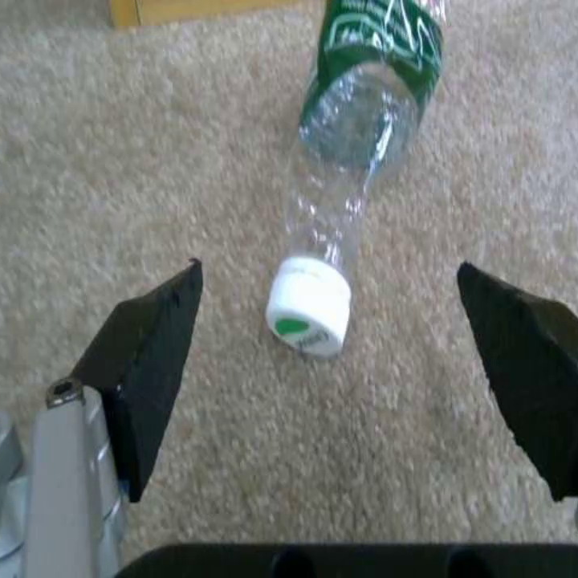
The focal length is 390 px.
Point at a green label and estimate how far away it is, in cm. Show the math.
Pixel: (395, 33)
Edges: (317, 61), (441, 61)
Size in pixels = 441 - 317 = 124 px
True size ≈ 6.1 cm
Distance from the camera = focal length · true size / size in pixels = 390 · 6.1 / 124 = 19.2 cm
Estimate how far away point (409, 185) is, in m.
0.222
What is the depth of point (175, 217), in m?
0.193
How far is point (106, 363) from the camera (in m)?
0.082
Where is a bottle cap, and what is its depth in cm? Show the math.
Pixel: (307, 311)
Edges: (269, 295), (348, 315)
Size in pixels = √((348 - 269)² + (315 - 295)²) = 81 px
True size ≈ 3.0 cm
Distance from the camera = focal length · true size / size in pixels = 390 · 3.0 / 81 = 14.4 cm
